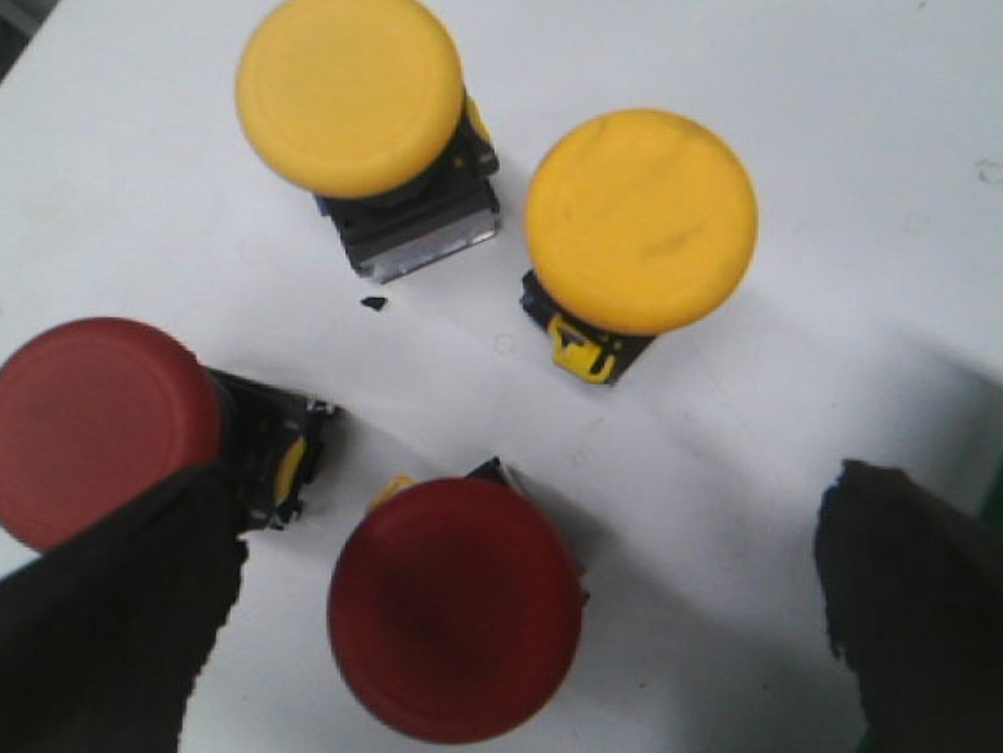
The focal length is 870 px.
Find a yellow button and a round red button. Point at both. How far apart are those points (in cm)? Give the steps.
Yellow button: at (642, 211), depth ≈ 14.0 cm
Round red button: at (456, 585), depth ≈ 13.0 cm
Gap across the image ≈ 6.4 cm
Depth gap = 14.0 - 13.0 = 1.0 cm
Total distance = sqrt(gap across the image^2 + depth gap^2) = sqrt(6.4^2 + 1.0^2) = 6.5 cm
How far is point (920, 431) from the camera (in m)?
0.204
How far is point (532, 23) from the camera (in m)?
0.226
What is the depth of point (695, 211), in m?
0.139
